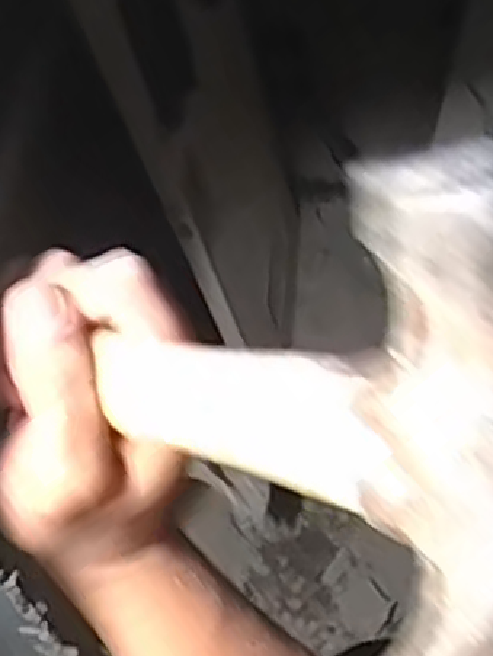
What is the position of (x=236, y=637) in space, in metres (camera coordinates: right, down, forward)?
(-0.004, 0.112, 0.345)

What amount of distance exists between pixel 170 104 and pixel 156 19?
16.3cm

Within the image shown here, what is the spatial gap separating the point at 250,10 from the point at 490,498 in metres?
2.17

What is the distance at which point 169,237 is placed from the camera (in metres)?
1.63

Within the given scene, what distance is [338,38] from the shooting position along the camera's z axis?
86.61 inches

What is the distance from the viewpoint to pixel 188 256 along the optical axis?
168.5 centimetres

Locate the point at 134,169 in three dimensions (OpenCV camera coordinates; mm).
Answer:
(-182, -257, 1478)

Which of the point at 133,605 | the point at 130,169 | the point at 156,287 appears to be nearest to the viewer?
the point at 156,287

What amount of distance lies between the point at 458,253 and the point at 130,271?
0.14m

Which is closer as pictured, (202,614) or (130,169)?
(202,614)

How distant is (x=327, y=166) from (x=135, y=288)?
2462 mm

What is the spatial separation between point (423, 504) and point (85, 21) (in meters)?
1.20

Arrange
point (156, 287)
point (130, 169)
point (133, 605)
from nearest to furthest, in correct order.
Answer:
point (156, 287) → point (133, 605) → point (130, 169)

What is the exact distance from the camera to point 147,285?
29.2 cm

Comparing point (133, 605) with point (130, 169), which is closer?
point (133, 605)

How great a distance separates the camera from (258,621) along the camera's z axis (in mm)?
356

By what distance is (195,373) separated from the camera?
0.856 ft

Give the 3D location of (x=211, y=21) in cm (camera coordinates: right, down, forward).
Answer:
(-6.7, -58.9, 173.8)

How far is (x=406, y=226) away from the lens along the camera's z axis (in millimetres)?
173

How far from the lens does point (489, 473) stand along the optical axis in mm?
179

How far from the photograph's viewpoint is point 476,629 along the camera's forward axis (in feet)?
0.64

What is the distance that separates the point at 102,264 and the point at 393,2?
75.33 inches
